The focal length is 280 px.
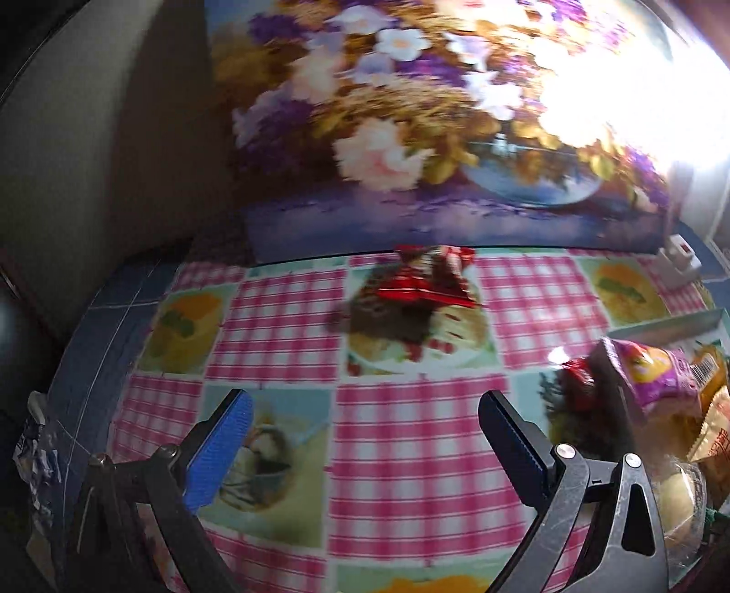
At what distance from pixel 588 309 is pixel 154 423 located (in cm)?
42.2

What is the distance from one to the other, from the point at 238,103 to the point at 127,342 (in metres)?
0.316

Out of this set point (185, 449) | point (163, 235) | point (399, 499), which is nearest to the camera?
point (185, 449)

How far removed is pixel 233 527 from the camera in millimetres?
137

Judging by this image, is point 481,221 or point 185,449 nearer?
point 185,449

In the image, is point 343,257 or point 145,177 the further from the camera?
point 145,177

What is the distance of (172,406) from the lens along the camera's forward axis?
0.205 m

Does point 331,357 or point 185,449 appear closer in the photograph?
point 185,449

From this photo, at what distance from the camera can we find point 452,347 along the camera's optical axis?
0.669 feet

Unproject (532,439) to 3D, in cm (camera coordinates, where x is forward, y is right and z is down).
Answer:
(7.1, 5.4, 4.0)

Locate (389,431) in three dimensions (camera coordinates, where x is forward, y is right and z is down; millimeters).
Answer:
(174, 17, 78)

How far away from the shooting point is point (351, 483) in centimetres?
15.4

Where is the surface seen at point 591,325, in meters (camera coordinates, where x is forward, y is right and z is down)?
(0.190, 0.204, 0.011)

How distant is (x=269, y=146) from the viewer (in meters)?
0.225

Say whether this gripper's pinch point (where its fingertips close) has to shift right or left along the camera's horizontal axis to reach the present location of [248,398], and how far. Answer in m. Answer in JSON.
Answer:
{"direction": "left", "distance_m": 0.048}

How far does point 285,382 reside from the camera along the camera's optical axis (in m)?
0.207

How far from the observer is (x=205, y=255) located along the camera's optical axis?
349mm

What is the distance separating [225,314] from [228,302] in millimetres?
17

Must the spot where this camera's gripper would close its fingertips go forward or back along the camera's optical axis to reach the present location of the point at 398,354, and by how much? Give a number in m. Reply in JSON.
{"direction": "forward", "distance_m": 0.077}

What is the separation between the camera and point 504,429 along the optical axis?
8.5cm

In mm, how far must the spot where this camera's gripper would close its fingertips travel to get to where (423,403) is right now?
70

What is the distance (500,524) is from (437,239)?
9.97 inches

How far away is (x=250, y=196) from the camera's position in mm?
257

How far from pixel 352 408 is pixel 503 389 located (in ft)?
0.352

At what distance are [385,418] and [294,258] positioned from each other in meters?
0.199

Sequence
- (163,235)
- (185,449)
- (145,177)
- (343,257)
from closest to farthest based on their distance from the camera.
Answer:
(185,449) → (343,257) → (145,177) → (163,235)

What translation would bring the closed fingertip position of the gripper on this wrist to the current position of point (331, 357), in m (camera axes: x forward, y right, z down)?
(0.085, -0.026, 0.000)
